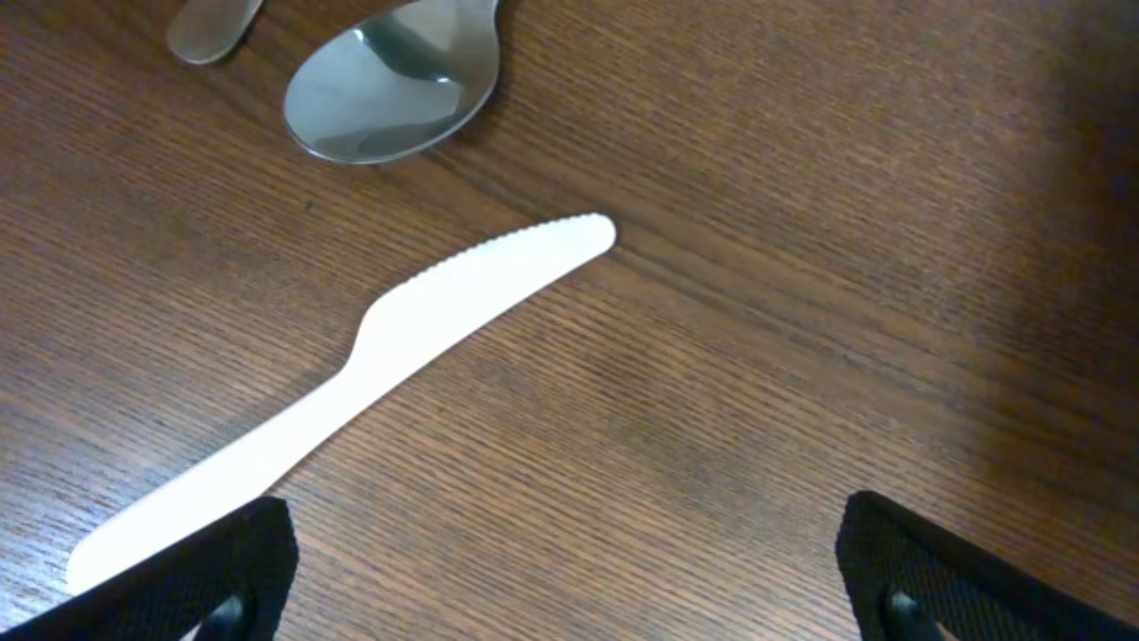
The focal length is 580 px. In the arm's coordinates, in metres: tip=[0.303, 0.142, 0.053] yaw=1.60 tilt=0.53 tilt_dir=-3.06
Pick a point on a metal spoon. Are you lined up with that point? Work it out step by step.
Metal spoon: pixel (394, 86)
Where the gripper would land: (574, 461)
Gap right in the image ≈ -0.048 m
Gap up in the image ≈ 0.098 m
Image right, in the arm's axes = (cos(yaw), sin(yaw)) = (cos(1.60), sin(1.60)) = (-0.029, 1.000)
Image up, in the arm's axes = (-sin(yaw), cos(yaw)) = (-1.000, -0.029)
Move = gap right × image right + gap up × image up = -0.048 × (-0.029, 1.000) + 0.098 × (-1.000, -0.029) = (-0.097, -0.051) m
Target = tip + move = (0.303, 0.142) + (-0.097, -0.051) = (0.206, 0.091) m
Distance to move = √((-0.097)² + (-0.051)²) = 0.110 m
Lined up (within 0.02 m)? 0.110 ≥ 0.02, so no
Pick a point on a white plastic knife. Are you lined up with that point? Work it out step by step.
White plastic knife: pixel (449, 301)
Where the gripper would land: (574, 461)
Gap right in the image ≈ -0.036 m
Gap up in the image ≈ 0.044 m
Image right, in the arm's axes = (cos(yaw), sin(yaw)) = (cos(1.60), sin(1.60)) = (-0.029, 1.000)
Image up, in the arm's axes = (-sin(yaw), cos(yaw)) = (-1.000, -0.029)
Move = gap right × image right + gap up × image up = -0.036 × (-0.029, 1.000) + 0.044 × (-1.000, -0.029) = (-0.043, -0.037) m
Target = tip + move = (0.303, 0.142) + (-0.043, -0.037) = (0.260, 0.105) m
Distance to move = √((-0.043)² + (-0.037)²) = 0.057 m
Lined up (within 0.02 m)? 0.057 ≥ 0.02, so no
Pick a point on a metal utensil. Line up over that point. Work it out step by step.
Metal utensil: pixel (203, 45)
Where the gripper would land: (574, 461)
Gap right in the image ≈ -0.111 m
Gap up in the image ≈ 0.118 m
Image right, in the arm's axes = (cos(yaw), sin(yaw)) = (cos(1.60), sin(1.60)) = (-0.029, 1.000)
Image up, in the arm's axes = (-sin(yaw), cos(yaw)) = (-1.000, -0.029)
Move = gap right × image right + gap up × image up = -0.111 × (-0.029, 1.000) + 0.118 × (-1.000, -0.029) = (-0.115, -0.114) m
Target = tip + move = (0.303, 0.142) + (-0.115, -0.114) = (0.188, 0.028) m
Distance to move = √((-0.115)² + (-0.114)²) = 0.162 m
Lined up before the move (within 0.02 m)? 0.162 ≥ 0.02, so no
